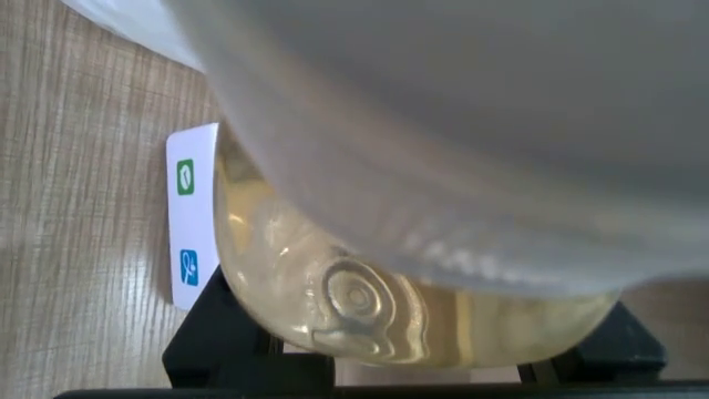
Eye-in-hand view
Operator: Is pixel (11, 155) less than 80 millimetres from the camera? (yes/no)
Robot: No
Operator: What distance separates pixel (134, 63) from the camera in millimetres? No need to be exact. Leave out the unit.
Robot: 189
Operator: What's the camera depth reading for pixel (165, 207) in millimetres? No need to be exact. Leave out the unit.
Robot: 198
Operator: In terms of depth, which comes first from the camera: pixel (187, 124) or pixel (12, 182)?
Robot: pixel (12, 182)
Operator: Checking: how far is pixel (139, 308) from my camera right now in millimetres? No need to be exact. Leave out the unit.
Robot: 187
Operator: I want to know how far pixel (60, 202) is from the camera. (Unit: millimetres) No need to be exact. Leave out the unit.
Robot: 165
